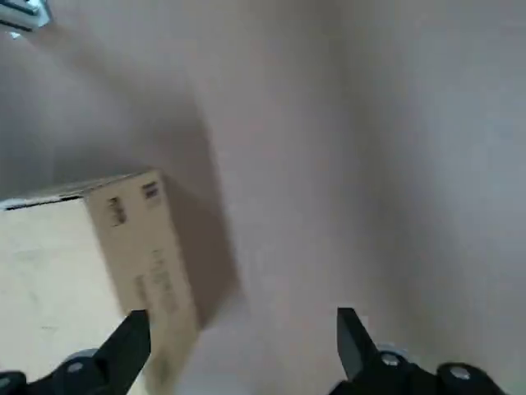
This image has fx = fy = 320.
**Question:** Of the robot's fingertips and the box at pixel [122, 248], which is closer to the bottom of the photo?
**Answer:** the robot's fingertips

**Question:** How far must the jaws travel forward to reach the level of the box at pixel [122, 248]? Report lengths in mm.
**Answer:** 280 millimetres

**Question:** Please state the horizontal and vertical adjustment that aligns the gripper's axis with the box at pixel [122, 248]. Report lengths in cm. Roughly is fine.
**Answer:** 19 centimetres left, then 5 centimetres down

